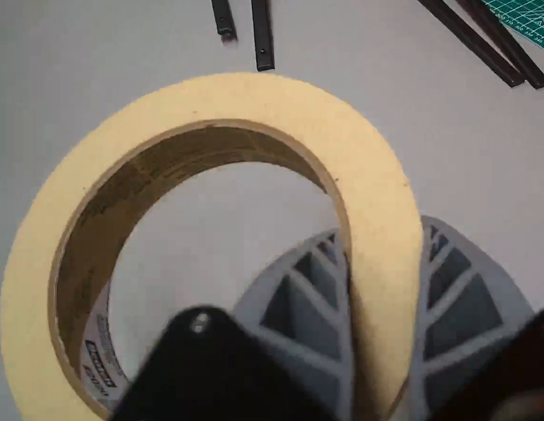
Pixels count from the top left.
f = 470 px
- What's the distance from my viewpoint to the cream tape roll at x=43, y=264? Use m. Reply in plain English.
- The cream tape roll at x=43, y=264 has a depth from the camera of 0.130 meters.
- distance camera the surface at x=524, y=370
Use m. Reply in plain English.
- Along the camera's viewing axis, the surface at x=524, y=370 is 0.067 meters out.
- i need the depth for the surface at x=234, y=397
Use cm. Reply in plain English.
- The distance from the camera to the surface at x=234, y=397 is 7.2 centimeters.
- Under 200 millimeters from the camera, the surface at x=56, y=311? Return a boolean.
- true
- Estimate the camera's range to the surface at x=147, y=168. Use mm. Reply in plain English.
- The camera is separated from the surface at x=147, y=168 by 143 millimeters.
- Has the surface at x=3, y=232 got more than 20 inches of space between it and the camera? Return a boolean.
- false
